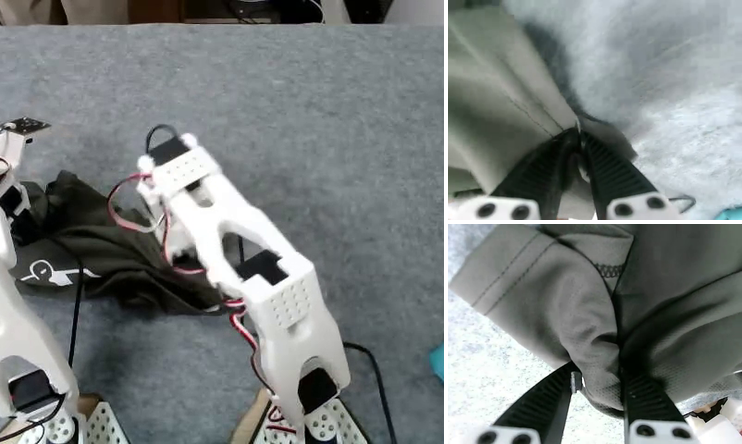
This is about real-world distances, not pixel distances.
distance from the point at 555,33 to the point at 715,14 is roughly 3 inches
Along the camera's viewing axis, the point at 679,192 is 9 inches out.
From where the picture was taken, the point at 582,106 is about 5 inches away.
Measured from the camera, the point at 603,124 is 5 inches away.
Measured in 3D, the distance from the point at 603,124 to the point at 678,10 is 3 inches.
Seen from the camera, the point at 678,10 lies at a depth of 3 inches.
